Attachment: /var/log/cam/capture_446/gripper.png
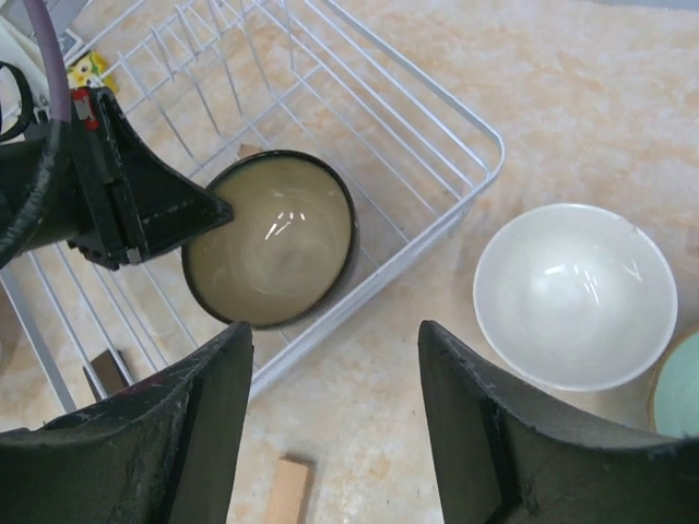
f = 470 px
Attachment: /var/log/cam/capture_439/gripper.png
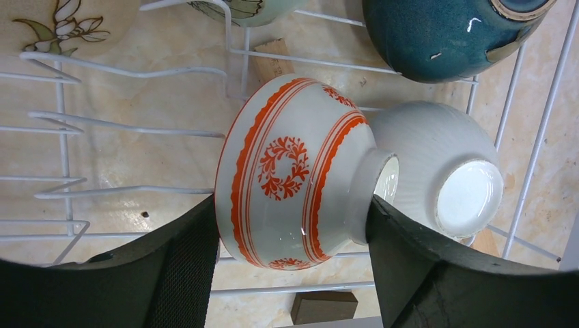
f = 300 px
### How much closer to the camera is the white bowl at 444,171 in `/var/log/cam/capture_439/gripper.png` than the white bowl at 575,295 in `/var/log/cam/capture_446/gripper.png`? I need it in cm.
16.3 cm

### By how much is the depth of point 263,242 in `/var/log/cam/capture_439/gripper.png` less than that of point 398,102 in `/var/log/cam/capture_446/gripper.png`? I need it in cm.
29.9 cm

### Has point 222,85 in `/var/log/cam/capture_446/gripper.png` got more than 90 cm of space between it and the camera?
No

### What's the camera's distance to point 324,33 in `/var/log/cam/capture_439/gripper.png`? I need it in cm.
22.7 cm

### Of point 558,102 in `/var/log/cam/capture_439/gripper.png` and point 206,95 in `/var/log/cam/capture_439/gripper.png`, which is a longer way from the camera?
Point 558,102 in `/var/log/cam/capture_439/gripper.png`

